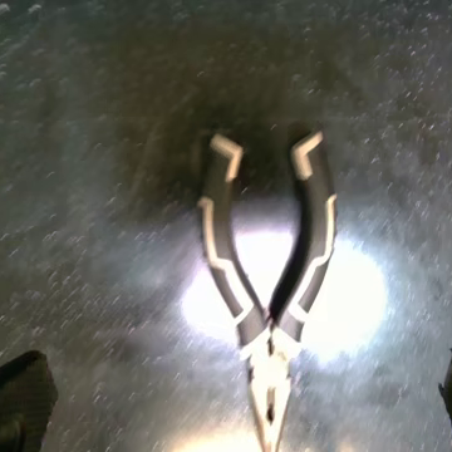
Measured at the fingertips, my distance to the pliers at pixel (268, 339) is 0.09 metres.
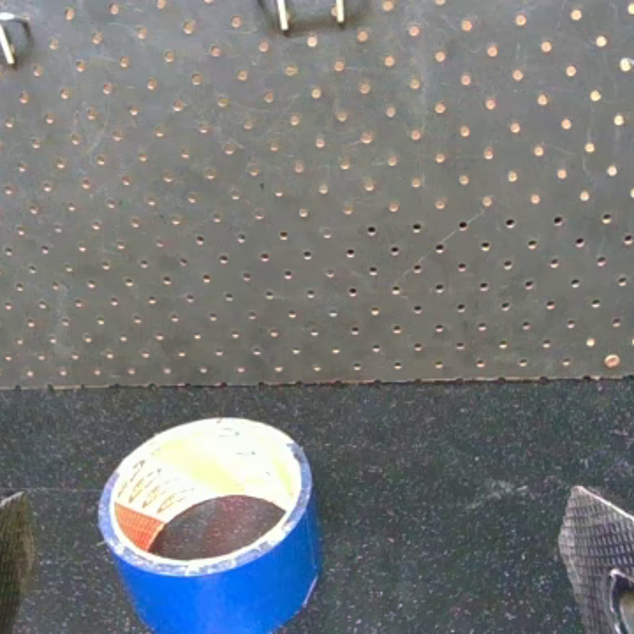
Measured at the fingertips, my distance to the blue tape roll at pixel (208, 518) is 0.21 metres.
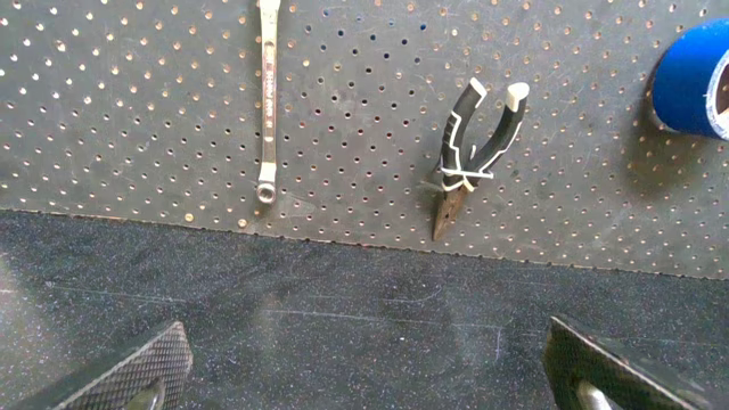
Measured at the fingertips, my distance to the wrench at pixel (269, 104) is 0.26 metres.
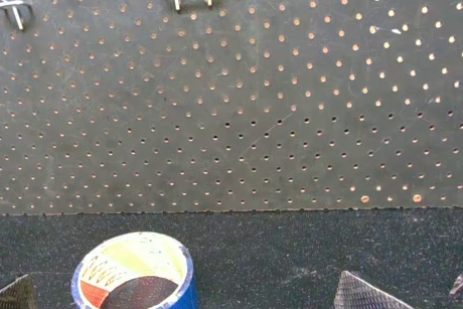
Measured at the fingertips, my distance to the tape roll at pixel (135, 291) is 0.21 metres.
